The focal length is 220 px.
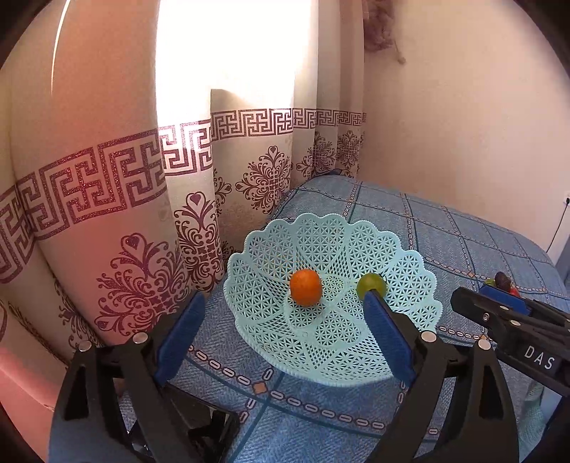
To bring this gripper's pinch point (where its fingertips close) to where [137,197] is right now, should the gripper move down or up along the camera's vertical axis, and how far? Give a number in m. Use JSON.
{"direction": "up", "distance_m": 0.060}

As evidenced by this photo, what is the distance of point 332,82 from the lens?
487 millimetres

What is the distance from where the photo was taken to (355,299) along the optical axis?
0.771 feet

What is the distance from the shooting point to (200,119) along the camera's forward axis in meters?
0.171

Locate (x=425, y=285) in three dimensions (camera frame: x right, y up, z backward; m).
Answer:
(0.154, -0.055, -0.196)

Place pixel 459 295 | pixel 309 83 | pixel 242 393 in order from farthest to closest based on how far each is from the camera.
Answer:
pixel 309 83, pixel 242 393, pixel 459 295

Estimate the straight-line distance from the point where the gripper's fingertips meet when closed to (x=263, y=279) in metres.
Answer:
0.111

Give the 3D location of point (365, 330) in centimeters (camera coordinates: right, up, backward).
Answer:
(8.7, -10.1, -20.3)

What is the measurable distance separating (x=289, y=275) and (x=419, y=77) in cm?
114.0

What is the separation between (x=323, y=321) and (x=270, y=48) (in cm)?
43.8

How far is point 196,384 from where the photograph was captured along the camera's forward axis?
150 mm

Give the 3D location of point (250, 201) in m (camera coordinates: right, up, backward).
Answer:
(-0.061, 0.064, -0.420)

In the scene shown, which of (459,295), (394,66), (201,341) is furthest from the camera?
(394,66)

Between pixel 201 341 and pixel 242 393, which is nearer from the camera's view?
pixel 242 393

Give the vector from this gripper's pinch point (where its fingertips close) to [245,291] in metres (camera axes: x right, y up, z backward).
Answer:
(-0.036, -0.021, -0.075)

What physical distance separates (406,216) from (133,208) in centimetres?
44.9

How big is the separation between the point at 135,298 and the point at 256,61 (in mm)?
388

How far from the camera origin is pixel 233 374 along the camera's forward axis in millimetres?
163

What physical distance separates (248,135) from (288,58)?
178 millimetres

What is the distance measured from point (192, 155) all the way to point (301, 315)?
0.630 ft

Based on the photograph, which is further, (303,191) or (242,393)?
(303,191)

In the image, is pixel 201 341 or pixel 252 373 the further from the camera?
pixel 201 341

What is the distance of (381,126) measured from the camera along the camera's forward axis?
942 millimetres

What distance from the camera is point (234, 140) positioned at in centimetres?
35.4

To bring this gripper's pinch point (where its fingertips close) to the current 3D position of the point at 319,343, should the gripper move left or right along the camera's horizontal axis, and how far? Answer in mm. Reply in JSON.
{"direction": "right", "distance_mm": 37}

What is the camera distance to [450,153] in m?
0.815

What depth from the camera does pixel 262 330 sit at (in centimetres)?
18.0
